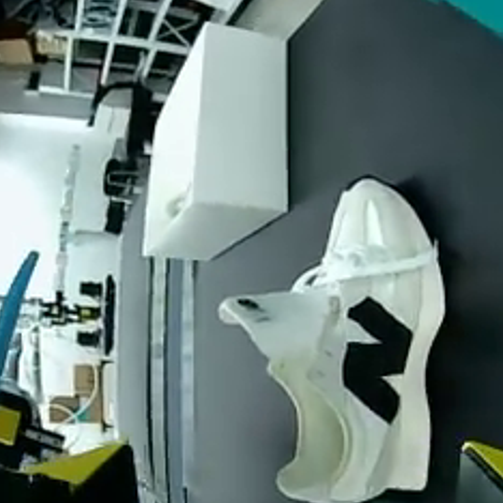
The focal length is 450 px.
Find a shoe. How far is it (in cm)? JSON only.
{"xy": [345, 338], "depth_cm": 34.8}
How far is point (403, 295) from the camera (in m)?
0.36
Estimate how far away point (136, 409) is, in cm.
183.3
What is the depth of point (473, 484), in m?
0.10
